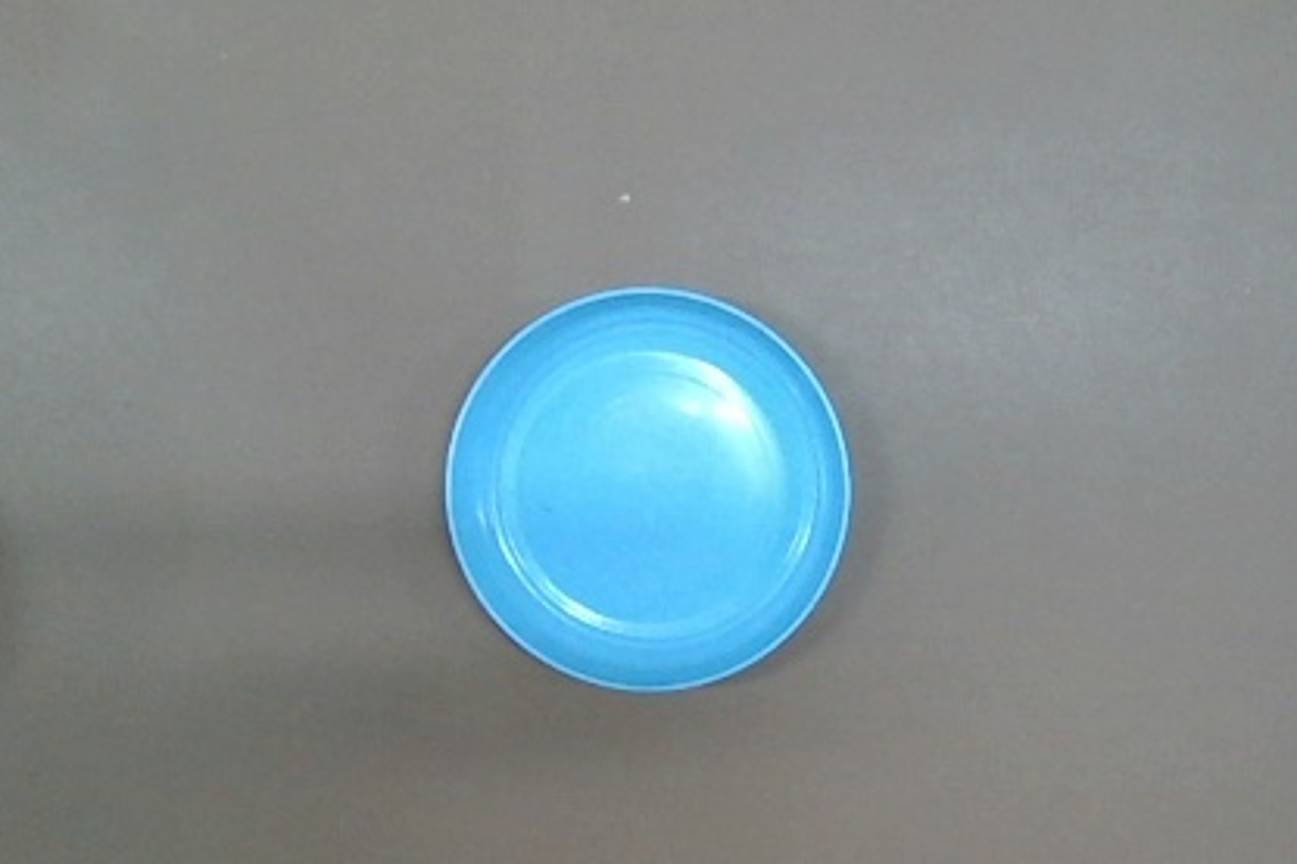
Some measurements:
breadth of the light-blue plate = 7.7 inches
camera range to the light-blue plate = 23.6 inches
